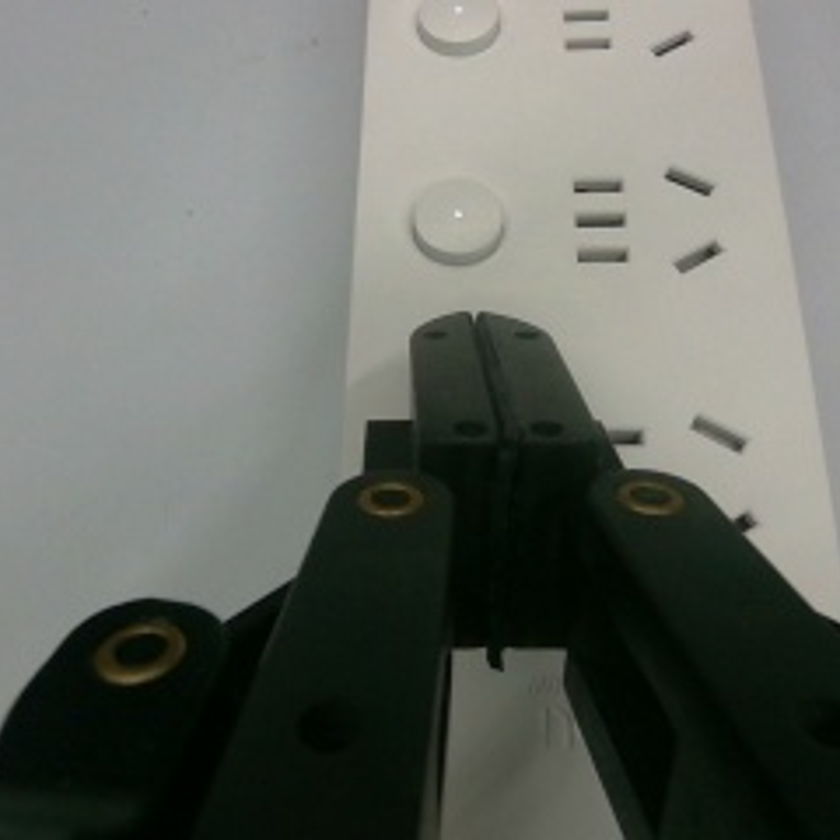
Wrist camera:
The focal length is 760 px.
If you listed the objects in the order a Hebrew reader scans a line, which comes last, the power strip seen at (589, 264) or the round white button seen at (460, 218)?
the round white button

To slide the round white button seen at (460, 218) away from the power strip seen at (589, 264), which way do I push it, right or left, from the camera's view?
left

